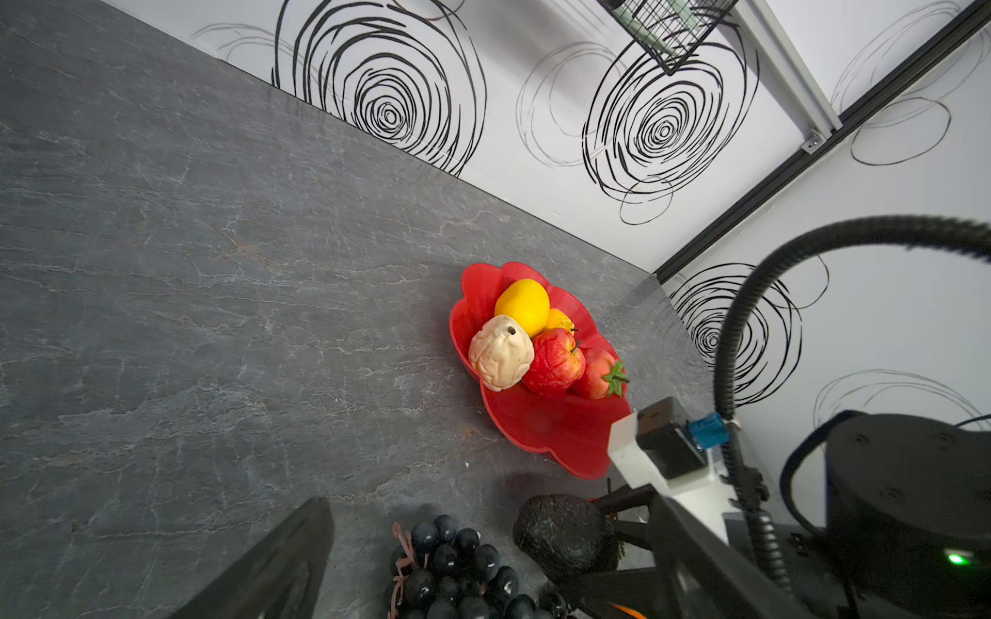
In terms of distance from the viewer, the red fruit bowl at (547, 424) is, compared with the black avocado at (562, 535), farther.
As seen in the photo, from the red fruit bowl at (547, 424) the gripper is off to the left.
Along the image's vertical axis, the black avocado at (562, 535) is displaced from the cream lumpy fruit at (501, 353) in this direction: down.
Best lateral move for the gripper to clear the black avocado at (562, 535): left.
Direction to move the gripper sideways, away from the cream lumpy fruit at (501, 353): left.
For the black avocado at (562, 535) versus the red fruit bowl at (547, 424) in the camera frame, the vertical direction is down.
